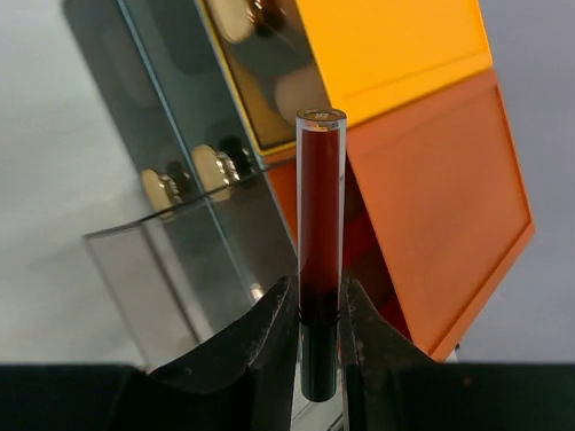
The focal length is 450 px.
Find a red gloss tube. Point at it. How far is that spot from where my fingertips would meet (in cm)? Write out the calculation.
Where the fingertips would meet: at (320, 286), depth ≈ 14.9 cm
Red gloss tube: at (320, 127), depth ≈ 10.5 cm
Ahead = object depth - fingertip depth = 10.5 - 14.9 = -4.4 cm
Right of the fingertips ≈ 0.2 cm
Down from the fingertips ≈ -4.2 cm
Total distance = √(ahead² + right² + down²) = √((-4.4)² + 0.2² + (-4.2)²) = 6.1 cm
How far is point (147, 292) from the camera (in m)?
0.391
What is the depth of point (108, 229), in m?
0.372
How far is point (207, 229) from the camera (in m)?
0.382
